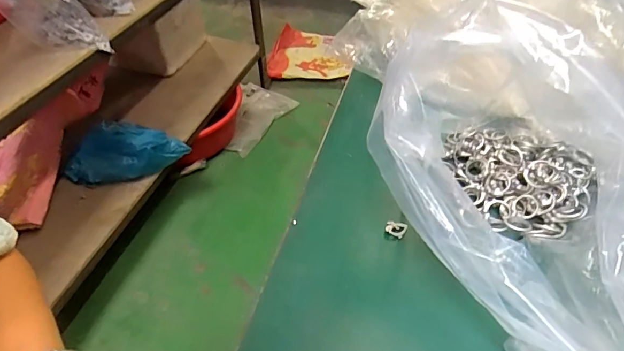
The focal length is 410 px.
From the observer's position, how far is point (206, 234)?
1.20 meters

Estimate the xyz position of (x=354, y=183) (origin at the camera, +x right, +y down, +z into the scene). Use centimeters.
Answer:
(3.9, 0.7, 37.7)

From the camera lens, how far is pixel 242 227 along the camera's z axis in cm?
118.4

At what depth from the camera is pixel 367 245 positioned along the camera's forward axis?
343mm

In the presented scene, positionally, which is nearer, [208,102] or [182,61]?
[208,102]

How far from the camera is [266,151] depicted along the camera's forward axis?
1.40m

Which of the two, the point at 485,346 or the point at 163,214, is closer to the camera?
the point at 485,346

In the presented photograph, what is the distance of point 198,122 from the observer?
1273 millimetres

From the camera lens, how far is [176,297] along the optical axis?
1.05 meters

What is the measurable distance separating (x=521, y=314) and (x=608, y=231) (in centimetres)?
6.9

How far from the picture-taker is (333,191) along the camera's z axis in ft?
1.23

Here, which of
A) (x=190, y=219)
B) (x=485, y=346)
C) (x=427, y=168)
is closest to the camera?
(x=427, y=168)

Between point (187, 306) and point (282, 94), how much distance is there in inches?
35.67

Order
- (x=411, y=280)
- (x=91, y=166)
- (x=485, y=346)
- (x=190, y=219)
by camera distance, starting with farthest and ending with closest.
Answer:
1. (x=190, y=219)
2. (x=91, y=166)
3. (x=411, y=280)
4. (x=485, y=346)

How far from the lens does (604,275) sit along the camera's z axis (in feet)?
0.70

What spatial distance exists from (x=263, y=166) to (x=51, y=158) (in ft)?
1.94

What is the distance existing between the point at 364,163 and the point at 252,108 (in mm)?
1248

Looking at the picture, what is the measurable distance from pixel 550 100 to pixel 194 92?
123.1 cm

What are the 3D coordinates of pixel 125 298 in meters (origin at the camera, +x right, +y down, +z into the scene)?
(-0.487, 0.321, 1.076)

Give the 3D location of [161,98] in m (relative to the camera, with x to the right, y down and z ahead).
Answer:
(-0.481, -0.245, 1.314)

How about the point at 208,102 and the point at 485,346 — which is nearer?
the point at 485,346

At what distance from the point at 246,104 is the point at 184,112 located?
0.36 meters

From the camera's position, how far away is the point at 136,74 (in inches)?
55.03
